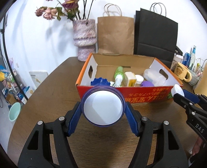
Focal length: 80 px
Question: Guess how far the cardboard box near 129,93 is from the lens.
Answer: 171 mm.

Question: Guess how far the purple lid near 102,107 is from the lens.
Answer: 112 mm.

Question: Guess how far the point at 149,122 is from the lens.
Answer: 62 mm.

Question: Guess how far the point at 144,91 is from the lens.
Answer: 167 mm.

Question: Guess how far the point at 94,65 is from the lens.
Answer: 329 mm.

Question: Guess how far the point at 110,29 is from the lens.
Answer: 356 mm.

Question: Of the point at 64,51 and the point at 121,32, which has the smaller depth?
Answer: The point at 121,32.

